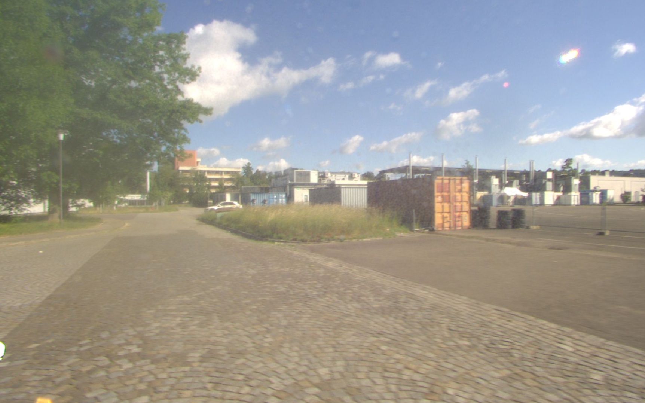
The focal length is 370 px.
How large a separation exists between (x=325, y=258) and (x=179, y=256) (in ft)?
13.5

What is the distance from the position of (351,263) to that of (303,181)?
41.1 metres

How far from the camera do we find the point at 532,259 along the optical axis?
9286 mm

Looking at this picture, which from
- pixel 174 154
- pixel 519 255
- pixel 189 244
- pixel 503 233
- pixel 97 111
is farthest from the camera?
pixel 174 154

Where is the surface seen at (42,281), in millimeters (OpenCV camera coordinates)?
(-5373, 1474, 7155)

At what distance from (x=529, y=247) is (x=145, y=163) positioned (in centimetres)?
2755

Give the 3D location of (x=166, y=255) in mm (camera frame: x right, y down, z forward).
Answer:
(-4464, 1477, 10644)

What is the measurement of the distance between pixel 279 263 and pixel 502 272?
5236mm

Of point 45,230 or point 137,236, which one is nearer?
point 137,236

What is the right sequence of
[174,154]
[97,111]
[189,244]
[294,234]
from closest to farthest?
[189,244]
[294,234]
[97,111]
[174,154]

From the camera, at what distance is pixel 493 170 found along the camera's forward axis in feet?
230

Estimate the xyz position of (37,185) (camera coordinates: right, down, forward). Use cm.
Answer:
(-2012, -111, 2638)

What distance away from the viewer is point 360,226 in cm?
1575

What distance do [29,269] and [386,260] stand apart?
27.7 feet

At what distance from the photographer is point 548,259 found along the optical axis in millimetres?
9294

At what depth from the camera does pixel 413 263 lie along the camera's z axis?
29.7ft

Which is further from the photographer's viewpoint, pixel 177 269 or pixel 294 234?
pixel 294 234

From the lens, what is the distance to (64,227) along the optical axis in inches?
809

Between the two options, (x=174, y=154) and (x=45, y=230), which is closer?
(x=45, y=230)

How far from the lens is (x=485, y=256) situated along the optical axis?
9878 mm

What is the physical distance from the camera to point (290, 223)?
53.1 ft

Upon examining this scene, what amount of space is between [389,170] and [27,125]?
56.8 meters

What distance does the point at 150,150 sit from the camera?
28474 millimetres
